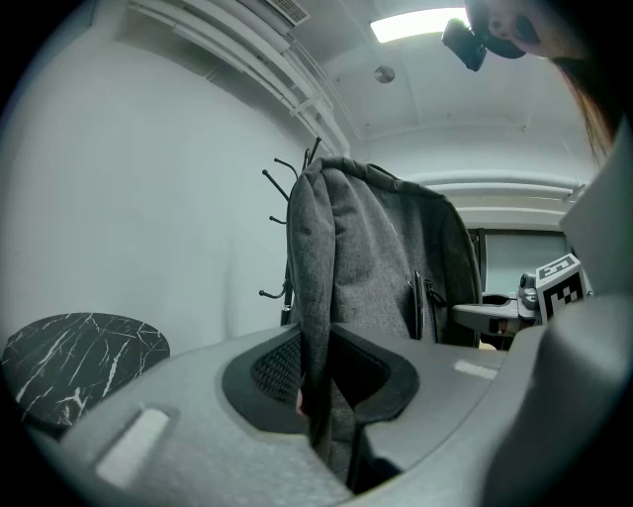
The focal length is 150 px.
Input: Of the two, the spot at pixel (x=379, y=135) and the spot at pixel (x=412, y=221), which one is farther back?
Output: the spot at pixel (x=379, y=135)
Input: how far away is the spot at pixel (x=367, y=182) from the camera in this shot
Output: 17.3 cm
Input: Tell me which of the spot at pixel (x=310, y=175) and the spot at pixel (x=261, y=257) is more distant from the lens.
Output: the spot at pixel (x=261, y=257)
Input: Looking at this photo, what's the depth of the spot at pixel (x=205, y=278)?
Output: 87.2 cm
Input: i need the depth for the spot at pixel (x=216, y=171)
Output: 90.6 cm
